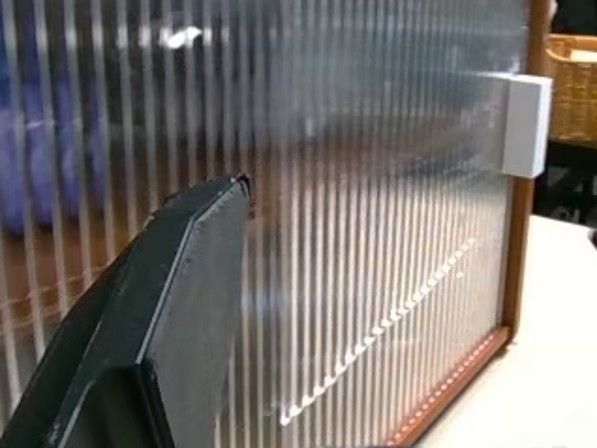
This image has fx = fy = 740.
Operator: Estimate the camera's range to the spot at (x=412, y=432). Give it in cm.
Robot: 38.2
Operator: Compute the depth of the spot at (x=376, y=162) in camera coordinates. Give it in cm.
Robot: 29.5
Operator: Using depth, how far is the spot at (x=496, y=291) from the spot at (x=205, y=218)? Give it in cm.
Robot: 39.8
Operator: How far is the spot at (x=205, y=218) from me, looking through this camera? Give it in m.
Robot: 0.093
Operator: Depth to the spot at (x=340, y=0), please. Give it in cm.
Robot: 24.7
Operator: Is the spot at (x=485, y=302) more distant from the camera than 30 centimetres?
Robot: yes
